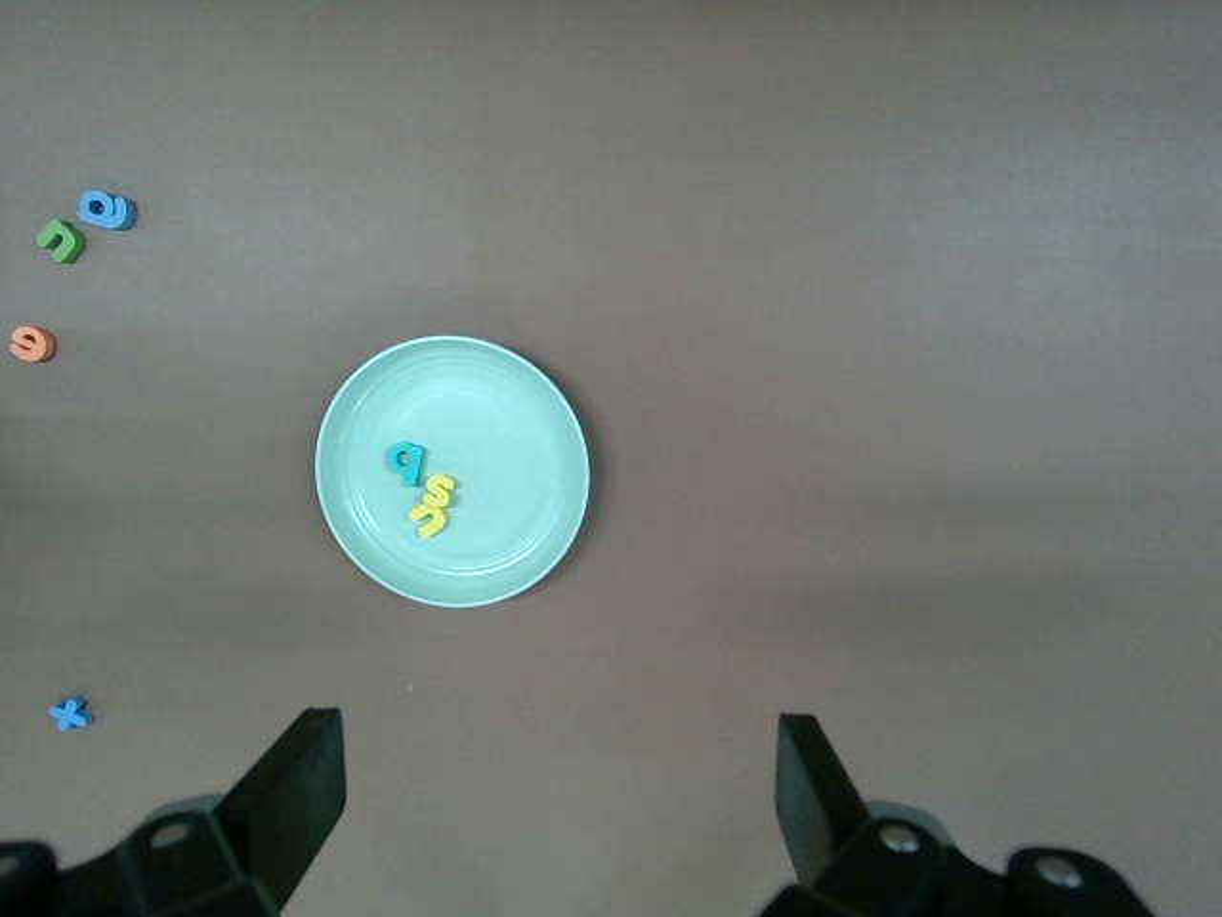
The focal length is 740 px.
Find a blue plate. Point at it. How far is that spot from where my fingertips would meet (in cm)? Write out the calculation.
Where the fingertips would meet: at (567, 730), depth ≈ 16.4 cm
Blue plate: at (489, 419), depth ≈ 54.4 cm
Ahead = object depth - fingertip depth = 54.4 - 16.4 = 38.0 cm
Right of the fingertips ≈ -8.2 cm
Down from the fingertips ≈ -9.1 cm
Distance = sqrt(ahead^2 + right^2 + down^2) = sqrt(38.0^2 + (-8.2)^2 + (-9.1)^2) = 39.9 cm
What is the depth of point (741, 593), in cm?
56.7
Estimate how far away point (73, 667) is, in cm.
59.4
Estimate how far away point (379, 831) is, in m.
0.61
